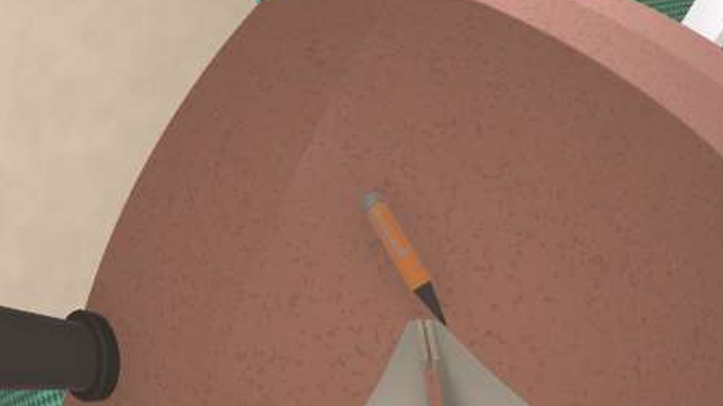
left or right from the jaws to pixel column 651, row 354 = Right.
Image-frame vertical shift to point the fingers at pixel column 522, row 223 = Up.
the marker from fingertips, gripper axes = Left: 6mm / up: 0mm / forward: 110mm.
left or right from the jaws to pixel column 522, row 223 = Right.
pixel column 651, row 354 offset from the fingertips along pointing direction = 72mm.
